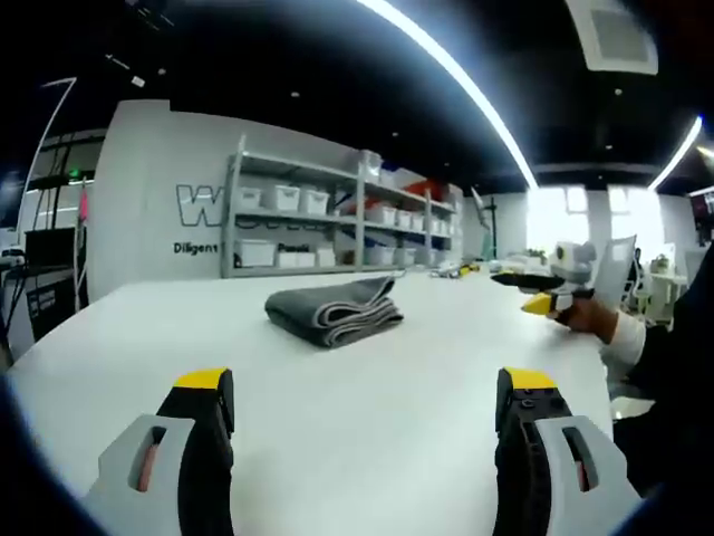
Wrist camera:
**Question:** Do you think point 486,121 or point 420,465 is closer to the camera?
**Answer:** point 420,465

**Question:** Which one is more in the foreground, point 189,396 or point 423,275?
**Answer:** point 189,396

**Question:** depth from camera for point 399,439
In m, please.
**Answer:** 0.13

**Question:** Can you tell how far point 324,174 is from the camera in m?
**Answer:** 2.65

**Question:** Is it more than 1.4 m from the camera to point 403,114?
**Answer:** yep

